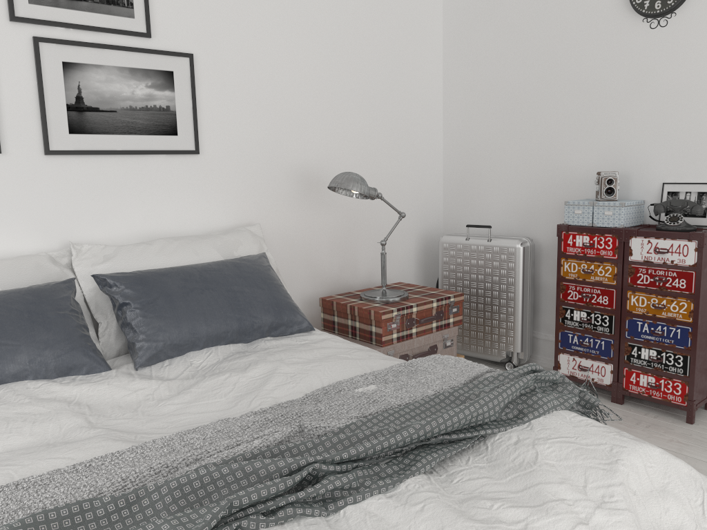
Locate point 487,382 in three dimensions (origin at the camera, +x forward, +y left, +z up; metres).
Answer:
(1.91, -0.42, -0.37)

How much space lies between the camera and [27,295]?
2.21 m

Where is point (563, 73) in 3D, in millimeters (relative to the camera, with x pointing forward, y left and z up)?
(3551, -1219, 1111)

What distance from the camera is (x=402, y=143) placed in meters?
4.04

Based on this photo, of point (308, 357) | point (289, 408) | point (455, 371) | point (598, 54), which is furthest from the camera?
point (598, 54)

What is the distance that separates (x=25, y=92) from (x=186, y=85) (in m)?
0.73

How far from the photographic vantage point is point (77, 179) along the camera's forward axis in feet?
8.96

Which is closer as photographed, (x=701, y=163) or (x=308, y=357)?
(x=308, y=357)

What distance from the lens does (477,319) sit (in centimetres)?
388

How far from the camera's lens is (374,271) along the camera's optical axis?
399 centimetres

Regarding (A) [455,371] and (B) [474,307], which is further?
(B) [474,307]

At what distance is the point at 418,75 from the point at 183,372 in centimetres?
266

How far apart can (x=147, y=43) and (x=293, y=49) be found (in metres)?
0.84

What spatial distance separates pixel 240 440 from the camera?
1585mm

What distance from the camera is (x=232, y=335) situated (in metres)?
2.53

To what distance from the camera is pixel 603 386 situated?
3297 mm

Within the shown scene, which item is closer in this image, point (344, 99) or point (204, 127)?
point (204, 127)

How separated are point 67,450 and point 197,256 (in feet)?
4.26

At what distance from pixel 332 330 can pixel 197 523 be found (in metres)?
2.17

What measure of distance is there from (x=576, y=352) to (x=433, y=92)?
1965 mm

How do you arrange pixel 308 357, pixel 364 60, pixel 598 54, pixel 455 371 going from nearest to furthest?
1. pixel 455 371
2. pixel 308 357
3. pixel 598 54
4. pixel 364 60

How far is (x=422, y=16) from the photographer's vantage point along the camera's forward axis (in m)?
4.03

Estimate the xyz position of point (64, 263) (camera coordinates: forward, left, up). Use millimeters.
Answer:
(2630, 1241, 7)
